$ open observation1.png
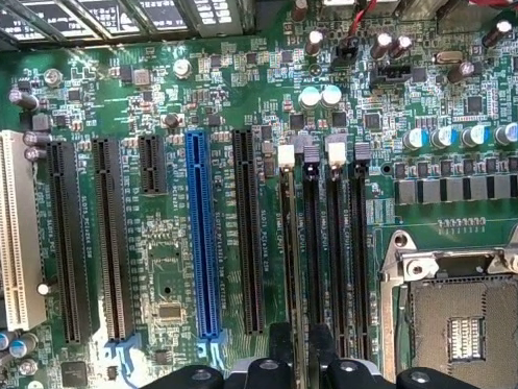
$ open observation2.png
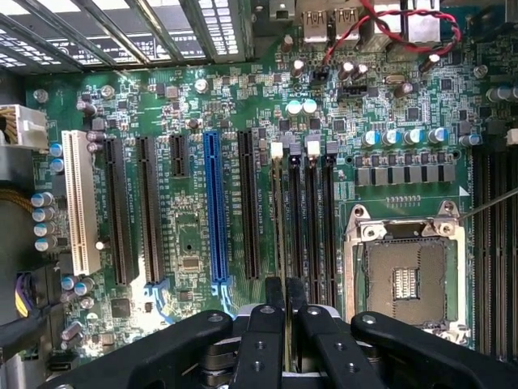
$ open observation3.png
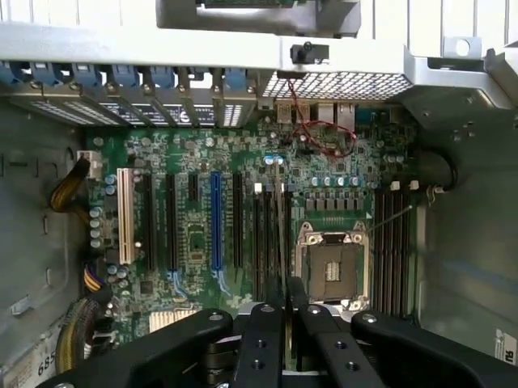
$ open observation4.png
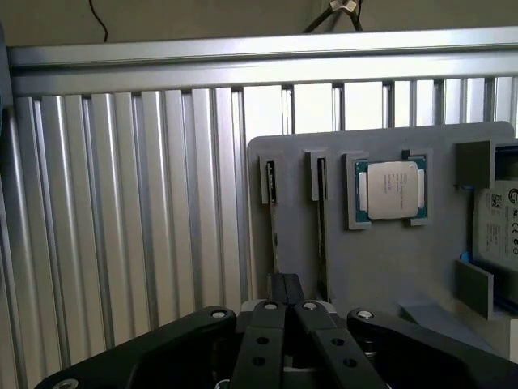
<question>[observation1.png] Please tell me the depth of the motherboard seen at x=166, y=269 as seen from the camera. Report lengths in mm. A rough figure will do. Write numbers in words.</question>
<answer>one hundred ninety millimetres</answer>
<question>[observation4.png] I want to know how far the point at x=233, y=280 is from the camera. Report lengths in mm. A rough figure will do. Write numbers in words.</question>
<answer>two hundred sixty-nine millimetres</answer>
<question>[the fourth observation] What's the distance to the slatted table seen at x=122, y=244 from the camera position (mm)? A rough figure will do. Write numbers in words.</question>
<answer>two hundred sixty-seven millimetres</answer>
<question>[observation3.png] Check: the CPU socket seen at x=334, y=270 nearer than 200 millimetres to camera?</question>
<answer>no</answer>
